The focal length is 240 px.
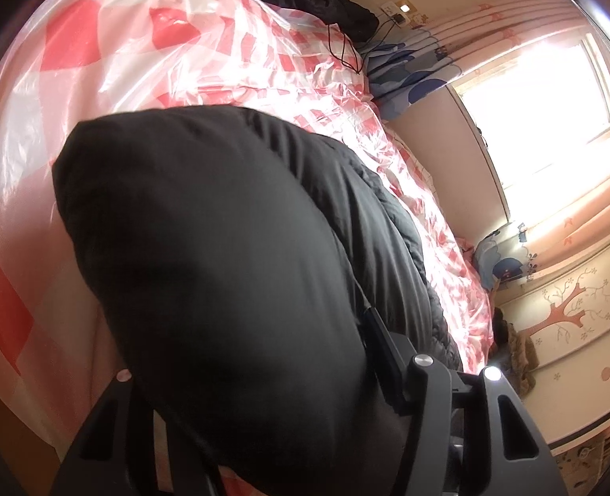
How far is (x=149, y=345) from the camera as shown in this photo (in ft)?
0.189

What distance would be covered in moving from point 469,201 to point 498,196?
0.200 metres

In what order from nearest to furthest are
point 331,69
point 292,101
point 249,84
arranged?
1. point 249,84
2. point 292,101
3. point 331,69

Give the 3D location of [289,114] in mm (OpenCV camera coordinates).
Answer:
(-30, -251, 409)

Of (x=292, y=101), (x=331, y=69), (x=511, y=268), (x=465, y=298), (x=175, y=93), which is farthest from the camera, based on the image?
(x=511, y=268)

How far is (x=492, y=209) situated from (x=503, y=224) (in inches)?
5.40

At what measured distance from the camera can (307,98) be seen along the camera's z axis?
0.499m

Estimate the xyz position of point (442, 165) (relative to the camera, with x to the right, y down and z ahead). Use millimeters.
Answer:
(697, -426, 1046)

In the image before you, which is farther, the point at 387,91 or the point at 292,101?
the point at 387,91

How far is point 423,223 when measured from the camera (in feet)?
2.601

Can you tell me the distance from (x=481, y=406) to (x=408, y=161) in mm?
1039

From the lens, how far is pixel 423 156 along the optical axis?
1044 millimetres

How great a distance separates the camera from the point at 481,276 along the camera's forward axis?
3.787 ft

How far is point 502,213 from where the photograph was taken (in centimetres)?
107.5

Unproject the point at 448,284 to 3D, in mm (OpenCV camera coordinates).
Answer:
(536, 135, 787)

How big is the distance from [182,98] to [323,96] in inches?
18.83

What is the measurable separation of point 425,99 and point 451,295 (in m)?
0.866

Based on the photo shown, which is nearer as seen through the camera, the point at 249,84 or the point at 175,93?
the point at 175,93

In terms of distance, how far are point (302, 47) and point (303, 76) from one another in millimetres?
111

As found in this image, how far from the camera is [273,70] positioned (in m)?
0.399

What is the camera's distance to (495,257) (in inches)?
44.23

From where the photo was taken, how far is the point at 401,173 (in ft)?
2.511

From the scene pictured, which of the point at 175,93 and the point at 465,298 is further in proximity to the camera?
the point at 465,298
